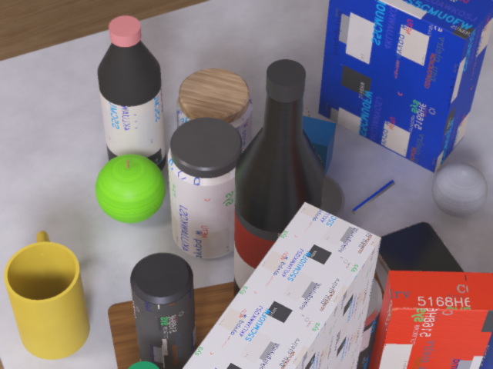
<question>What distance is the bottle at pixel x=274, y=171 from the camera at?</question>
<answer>84.6 cm</answer>
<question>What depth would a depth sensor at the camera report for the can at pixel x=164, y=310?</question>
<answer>86.9 cm</answer>
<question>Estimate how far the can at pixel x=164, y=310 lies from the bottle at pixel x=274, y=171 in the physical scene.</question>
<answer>14.8 cm</answer>
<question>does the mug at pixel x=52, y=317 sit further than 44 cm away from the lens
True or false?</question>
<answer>true</answer>
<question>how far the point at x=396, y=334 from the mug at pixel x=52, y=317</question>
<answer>30.2 cm</answer>
